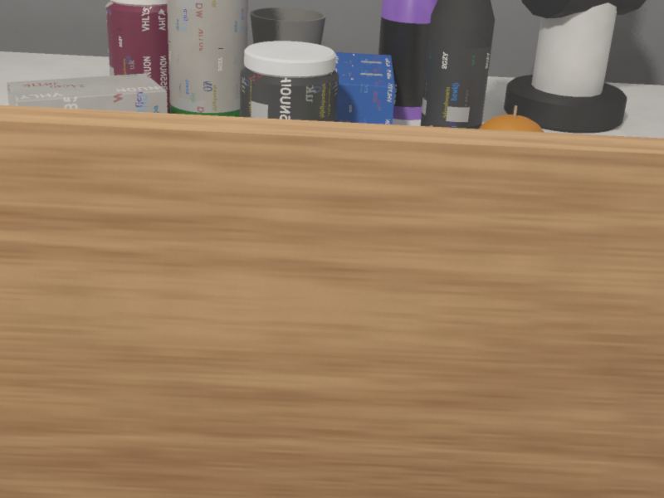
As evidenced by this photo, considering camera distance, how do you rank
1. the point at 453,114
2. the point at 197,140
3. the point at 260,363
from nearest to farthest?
the point at 197,140 → the point at 260,363 → the point at 453,114

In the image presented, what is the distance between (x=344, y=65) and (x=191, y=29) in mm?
173

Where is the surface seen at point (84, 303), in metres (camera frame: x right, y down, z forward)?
(-0.097, 0.021, 0.346)

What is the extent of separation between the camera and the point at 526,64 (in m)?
1.349

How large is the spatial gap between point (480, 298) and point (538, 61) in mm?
730

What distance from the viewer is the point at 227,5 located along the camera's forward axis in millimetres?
810

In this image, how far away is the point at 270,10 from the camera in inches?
40.21

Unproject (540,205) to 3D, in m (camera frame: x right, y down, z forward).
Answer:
(0.078, -0.016, 0.328)

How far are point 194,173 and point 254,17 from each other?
68.8 cm

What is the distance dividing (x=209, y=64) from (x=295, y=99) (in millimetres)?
139

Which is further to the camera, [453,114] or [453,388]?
[453,114]

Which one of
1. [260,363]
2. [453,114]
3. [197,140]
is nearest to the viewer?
[197,140]

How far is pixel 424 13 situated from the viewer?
95.2 centimetres

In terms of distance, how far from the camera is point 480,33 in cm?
81.0

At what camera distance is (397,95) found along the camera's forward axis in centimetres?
98.9

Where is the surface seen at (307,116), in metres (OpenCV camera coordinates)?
(-0.020, -0.110, 0.736)

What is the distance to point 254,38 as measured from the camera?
3.241 ft

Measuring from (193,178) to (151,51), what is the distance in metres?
0.592

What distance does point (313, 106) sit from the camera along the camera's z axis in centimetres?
73.5

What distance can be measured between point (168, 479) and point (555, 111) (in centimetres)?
72.1

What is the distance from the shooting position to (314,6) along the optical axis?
1.314 metres

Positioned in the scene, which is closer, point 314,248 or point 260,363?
point 314,248

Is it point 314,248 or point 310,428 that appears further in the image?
point 310,428
